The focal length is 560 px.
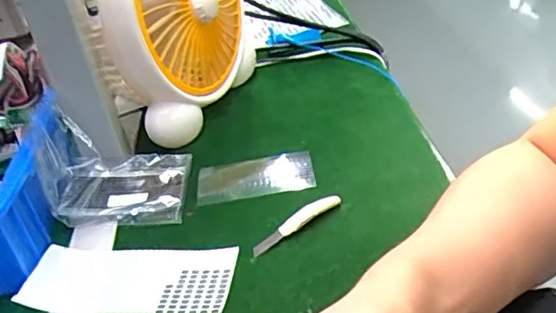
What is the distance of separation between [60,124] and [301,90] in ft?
0.927

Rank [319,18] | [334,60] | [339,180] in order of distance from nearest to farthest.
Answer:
[339,180] → [334,60] → [319,18]

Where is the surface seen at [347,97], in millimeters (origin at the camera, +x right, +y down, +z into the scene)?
(79, -67, 637)

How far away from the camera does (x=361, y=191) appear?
487mm

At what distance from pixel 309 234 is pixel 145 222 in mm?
143

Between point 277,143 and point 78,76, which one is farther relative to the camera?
point 277,143

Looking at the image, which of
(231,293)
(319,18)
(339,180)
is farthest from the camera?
(319,18)

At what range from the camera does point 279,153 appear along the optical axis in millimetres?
550

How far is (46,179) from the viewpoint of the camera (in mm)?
470

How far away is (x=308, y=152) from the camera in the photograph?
0.547m

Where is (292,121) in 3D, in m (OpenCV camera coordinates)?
(0.016, -0.038, 0.608)

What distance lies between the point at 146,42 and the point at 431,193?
29.0cm

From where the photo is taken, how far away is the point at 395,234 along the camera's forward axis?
439mm

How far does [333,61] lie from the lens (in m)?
0.700

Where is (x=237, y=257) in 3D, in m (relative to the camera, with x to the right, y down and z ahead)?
(-0.032, 0.079, 0.437)

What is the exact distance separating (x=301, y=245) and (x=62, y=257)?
200 millimetres

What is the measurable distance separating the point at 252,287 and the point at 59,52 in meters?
0.271

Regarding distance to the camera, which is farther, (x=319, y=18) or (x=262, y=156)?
(x=319, y=18)

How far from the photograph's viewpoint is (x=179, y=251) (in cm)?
45.2

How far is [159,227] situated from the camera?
18.84 inches

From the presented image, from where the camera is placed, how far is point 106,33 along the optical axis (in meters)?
0.500

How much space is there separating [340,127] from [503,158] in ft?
0.755

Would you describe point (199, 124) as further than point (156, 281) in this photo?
Yes
